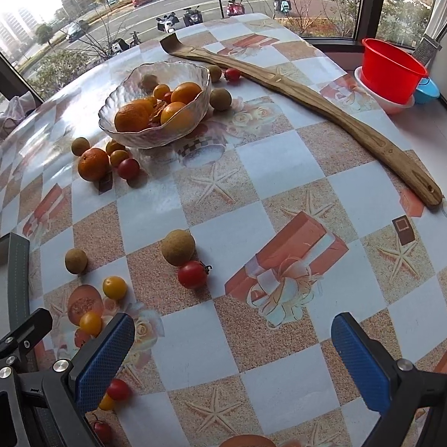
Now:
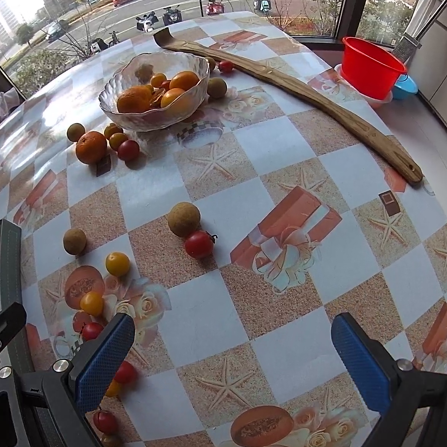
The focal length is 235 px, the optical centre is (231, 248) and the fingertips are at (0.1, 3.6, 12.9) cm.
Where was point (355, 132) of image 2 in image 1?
[370, 148]
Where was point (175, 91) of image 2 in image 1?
[175, 105]
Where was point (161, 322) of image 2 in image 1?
[154, 347]
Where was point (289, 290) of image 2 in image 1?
[284, 326]
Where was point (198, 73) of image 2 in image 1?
[201, 84]
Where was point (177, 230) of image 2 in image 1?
[170, 259]
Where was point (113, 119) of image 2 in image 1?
[112, 137]
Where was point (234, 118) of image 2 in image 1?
[238, 133]
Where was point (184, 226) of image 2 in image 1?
[177, 256]
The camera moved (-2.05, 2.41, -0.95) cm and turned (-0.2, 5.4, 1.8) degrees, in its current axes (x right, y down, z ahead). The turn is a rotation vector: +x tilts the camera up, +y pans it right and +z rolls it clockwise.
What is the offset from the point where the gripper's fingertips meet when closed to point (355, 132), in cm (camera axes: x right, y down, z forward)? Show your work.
Same point in image 1: (370, 148)
Lens distortion: too large to triangulate
Estimated depth ≈ 20.8 cm
Right of the camera ≈ 13.6 cm
Down from the camera ≈ -12.8 cm
From the fingertips = (right, down, depth) - fingertips = (13.6, -12.8, 20.8) - (0.1, 3.6, 12.9) = (13.5, -16.4, 7.9) cm
Between the fingers? no
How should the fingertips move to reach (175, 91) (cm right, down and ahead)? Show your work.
Same point in image 1: (175, 105)
Lens distortion: significant, but it mostly cancels in the depth
Without the rotation = (175, 105) rotated by (0.2, -5.4, -1.8) degrees = (146, 102)
Parallax in x = 146 - 175 = -29 px
Pixels from centre = 146 - 231 = -85 px
Depth = (focal length × move right - pixels from centre × move ahead) / parallax = (235 × (-2.05) - (-85) × (-0.95)) / (-29) = (-481.75 - 80.75) / (-29) = -562.5 / (-29) = 19.4 cm
Right of the camera ≈ -5.8 cm
Down from the camera ≈ -16.0 cm
From the fingertips = (right, down, depth) - fingertips = (-5.8, -16.0, 19.4) - (0.1, 3.6, 12.9) = (-5.9, -19.6, 6.5) cm
Between the fingers? no
